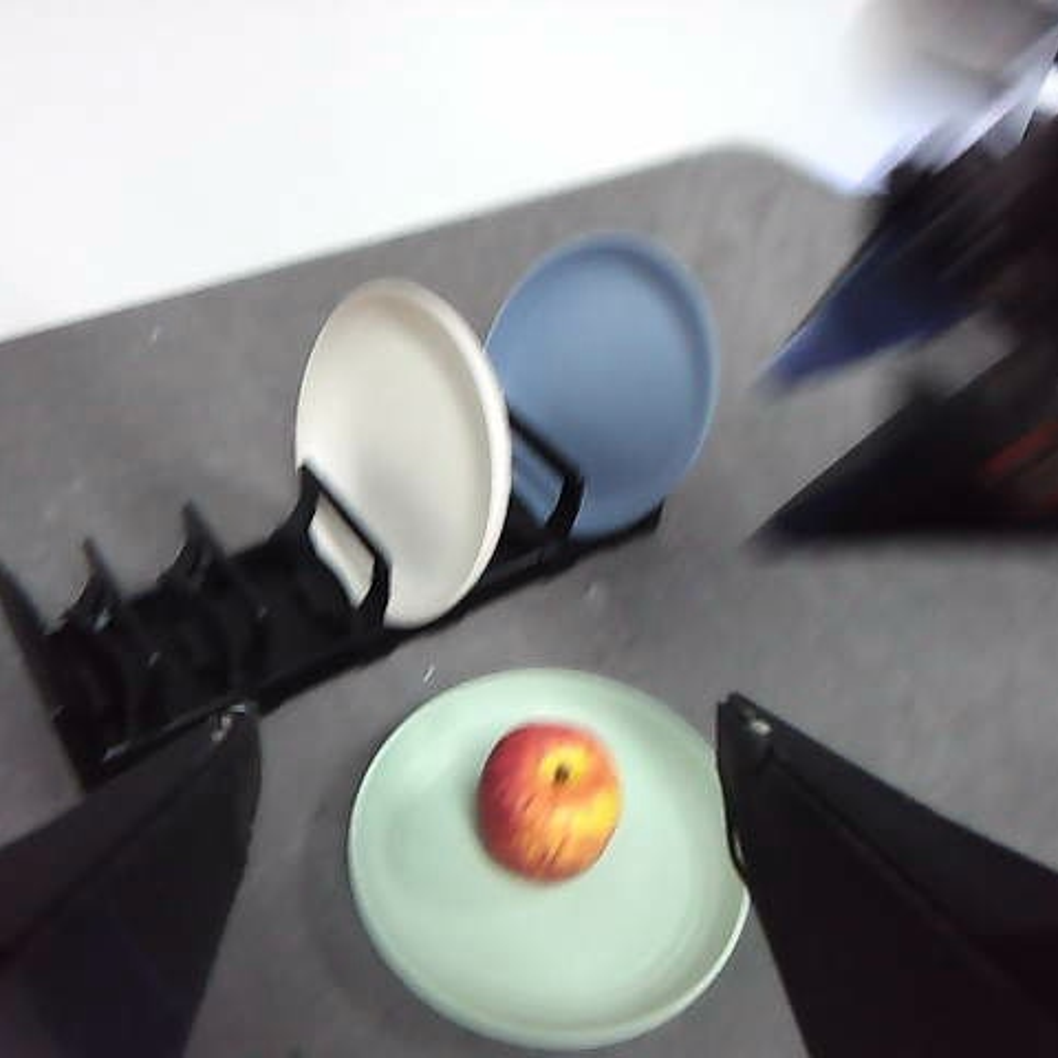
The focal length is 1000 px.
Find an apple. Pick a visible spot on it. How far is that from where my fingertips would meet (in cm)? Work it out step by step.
Where the fingertips would meet: pixel (489, 732), depth ≈ 13.3 cm
Apple: pixel (549, 801), depth ≈ 48.0 cm
Forward = object depth − fingertip depth = 48.0 − 13.3 = 34.7 cm
Right of the fingertips ≈ 2.9 cm
Down from the fingertips ≈ 10.3 cm
Total distance = √(forward² + right² + down²) = √(34.7² + 2.9² + 10.3²) = 36.3 cm
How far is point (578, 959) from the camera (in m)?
0.48
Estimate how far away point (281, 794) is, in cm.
54.7
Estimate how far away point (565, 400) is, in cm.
68.2
